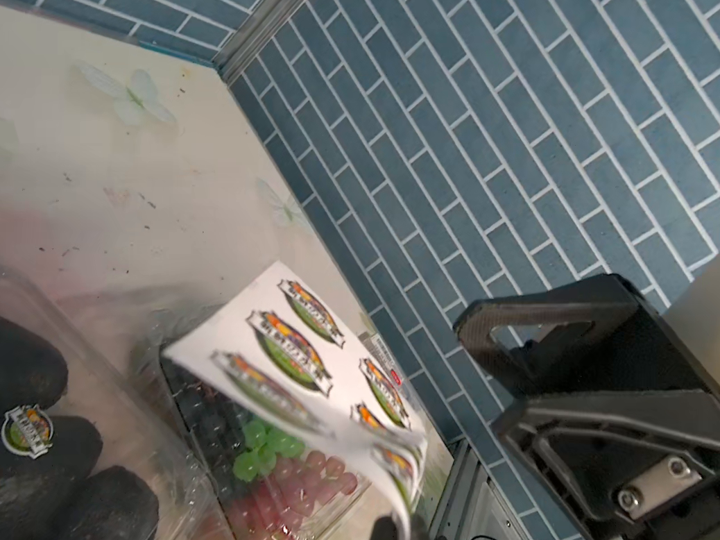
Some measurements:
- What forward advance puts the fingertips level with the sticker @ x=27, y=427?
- Close to 10.4 centimetres.
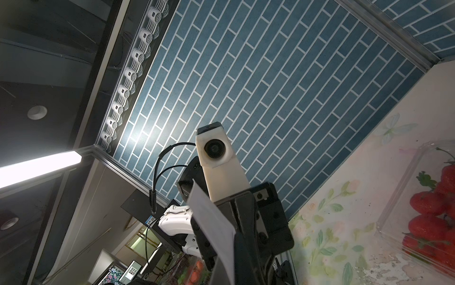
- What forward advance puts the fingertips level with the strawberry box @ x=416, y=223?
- Close to 12.0 centimetres.
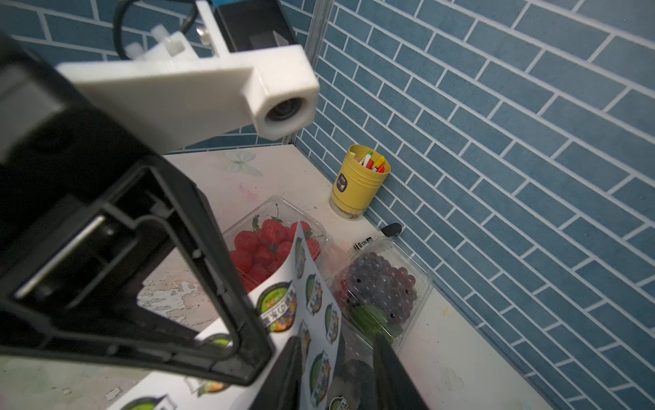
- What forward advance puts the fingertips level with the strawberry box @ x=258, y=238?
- Close to 29.1 centimetres.
